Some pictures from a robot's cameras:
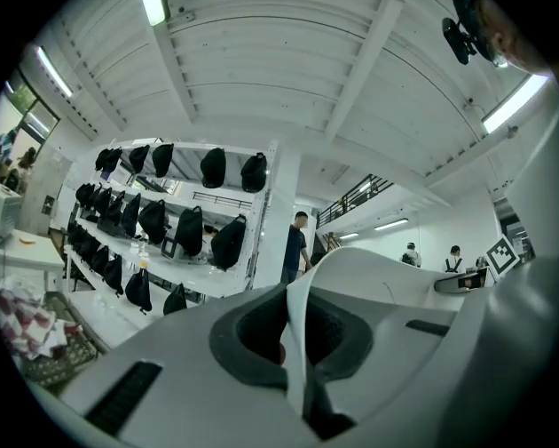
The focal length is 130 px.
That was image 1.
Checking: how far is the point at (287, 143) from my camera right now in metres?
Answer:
1.41
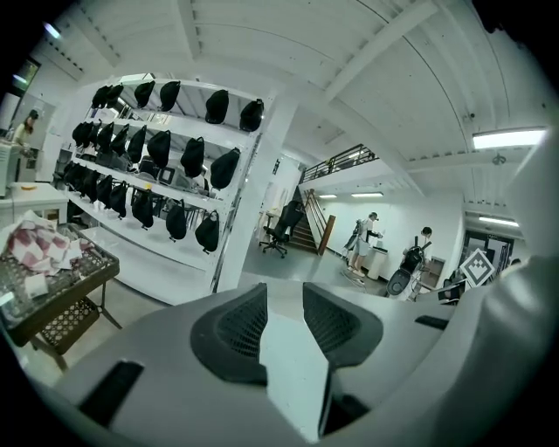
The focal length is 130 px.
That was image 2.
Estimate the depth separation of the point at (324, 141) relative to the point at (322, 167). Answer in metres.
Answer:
0.83
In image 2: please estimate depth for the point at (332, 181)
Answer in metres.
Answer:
4.27
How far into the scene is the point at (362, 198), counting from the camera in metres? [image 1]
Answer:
3.85
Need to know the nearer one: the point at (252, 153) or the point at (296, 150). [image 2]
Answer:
point at (252, 153)
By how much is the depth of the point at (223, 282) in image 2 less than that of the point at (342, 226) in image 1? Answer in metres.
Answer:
3.20
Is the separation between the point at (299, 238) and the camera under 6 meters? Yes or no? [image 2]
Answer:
Yes.
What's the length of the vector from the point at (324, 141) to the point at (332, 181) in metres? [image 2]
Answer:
3.70
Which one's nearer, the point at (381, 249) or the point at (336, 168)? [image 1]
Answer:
point at (381, 249)
